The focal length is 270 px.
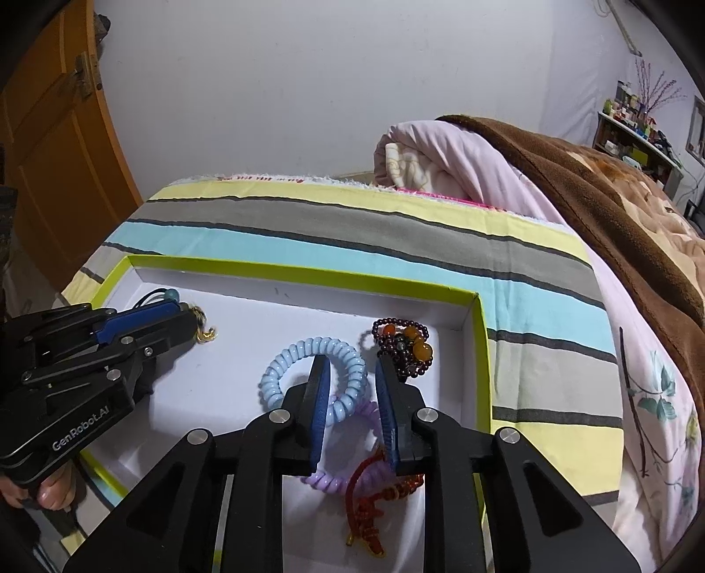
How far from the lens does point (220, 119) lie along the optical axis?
0.84 m

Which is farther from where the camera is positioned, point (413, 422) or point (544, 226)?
point (544, 226)

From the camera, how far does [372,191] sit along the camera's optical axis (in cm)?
26.0

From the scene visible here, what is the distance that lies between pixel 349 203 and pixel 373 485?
227 mm

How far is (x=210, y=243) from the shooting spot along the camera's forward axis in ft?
0.74

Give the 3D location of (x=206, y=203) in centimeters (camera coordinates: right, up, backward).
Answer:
(-17.1, 11.0, -27.7)

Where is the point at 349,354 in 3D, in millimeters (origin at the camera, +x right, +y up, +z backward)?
(-1, -30, -140)

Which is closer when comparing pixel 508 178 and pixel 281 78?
pixel 508 178

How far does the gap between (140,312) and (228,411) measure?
0.257 ft

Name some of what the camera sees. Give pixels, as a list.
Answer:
- orange wooden door [49,146]

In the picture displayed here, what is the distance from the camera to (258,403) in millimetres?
133

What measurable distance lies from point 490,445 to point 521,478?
1.9 centimetres

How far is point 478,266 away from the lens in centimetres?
19.0

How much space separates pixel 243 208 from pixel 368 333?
19.4 cm

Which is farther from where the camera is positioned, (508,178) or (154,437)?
(508,178)

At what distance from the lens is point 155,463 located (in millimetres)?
103

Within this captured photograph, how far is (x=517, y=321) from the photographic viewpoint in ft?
0.51

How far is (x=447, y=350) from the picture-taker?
14.7 centimetres
